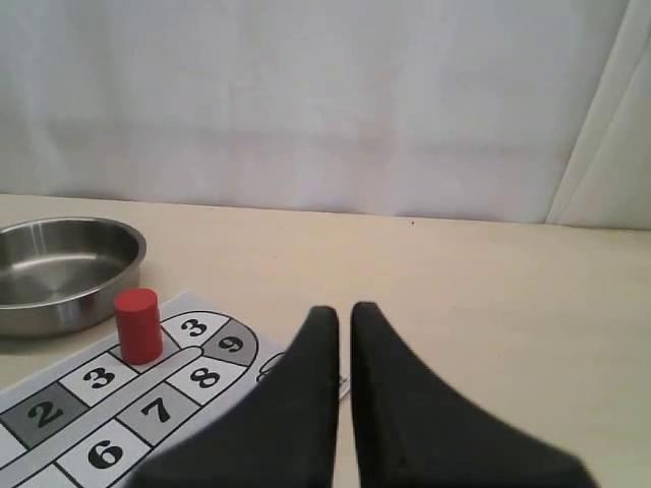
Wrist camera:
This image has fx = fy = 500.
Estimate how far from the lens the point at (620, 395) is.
42.5 cm
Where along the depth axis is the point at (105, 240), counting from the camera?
56.5 cm
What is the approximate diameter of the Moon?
About 3,474 kilometres
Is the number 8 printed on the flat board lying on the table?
Yes, the number 8 is printed on the board.
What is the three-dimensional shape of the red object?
Cylinder
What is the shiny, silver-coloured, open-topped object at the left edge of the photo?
It is a metal bowl.
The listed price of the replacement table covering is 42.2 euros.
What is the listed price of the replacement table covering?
42.2 euros
